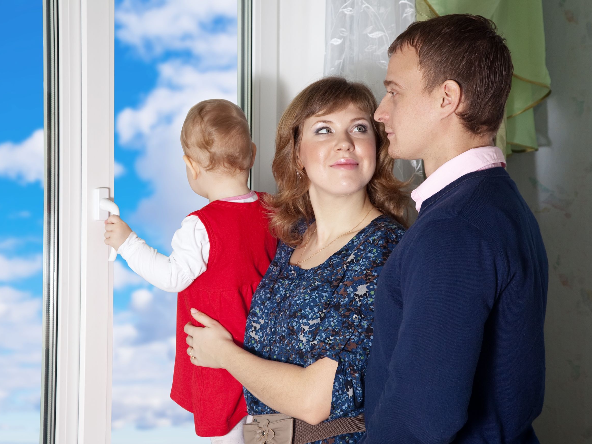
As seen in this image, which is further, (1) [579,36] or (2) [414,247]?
(1) [579,36]

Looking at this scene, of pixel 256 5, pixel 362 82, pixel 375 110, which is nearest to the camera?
pixel 375 110

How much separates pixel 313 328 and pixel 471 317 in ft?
1.49

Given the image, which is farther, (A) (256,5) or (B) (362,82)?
(A) (256,5)

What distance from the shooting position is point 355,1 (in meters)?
1.65

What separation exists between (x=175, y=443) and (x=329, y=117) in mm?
1132

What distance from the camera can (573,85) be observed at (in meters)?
2.07

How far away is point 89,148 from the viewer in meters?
1.35

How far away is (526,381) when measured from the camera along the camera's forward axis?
82 centimetres

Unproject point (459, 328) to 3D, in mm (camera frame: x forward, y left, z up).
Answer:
(711, -232, -151)

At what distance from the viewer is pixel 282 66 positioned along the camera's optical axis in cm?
198

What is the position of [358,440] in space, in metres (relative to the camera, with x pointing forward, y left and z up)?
(1.08, -0.14, -0.47)

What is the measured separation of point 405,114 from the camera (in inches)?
36.4

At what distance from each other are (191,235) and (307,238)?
1.16ft

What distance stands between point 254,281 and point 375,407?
2.11 ft

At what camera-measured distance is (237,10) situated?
1.87 m

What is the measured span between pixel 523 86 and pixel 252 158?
3.77ft

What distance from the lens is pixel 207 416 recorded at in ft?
4.38

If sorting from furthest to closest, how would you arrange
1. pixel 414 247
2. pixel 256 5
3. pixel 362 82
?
pixel 256 5, pixel 362 82, pixel 414 247

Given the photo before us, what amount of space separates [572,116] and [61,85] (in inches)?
75.6

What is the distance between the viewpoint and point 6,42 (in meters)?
1.24

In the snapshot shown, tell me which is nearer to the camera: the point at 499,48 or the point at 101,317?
the point at 499,48

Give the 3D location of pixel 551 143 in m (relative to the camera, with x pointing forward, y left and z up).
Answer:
(2.14, -1.09, 0.34)
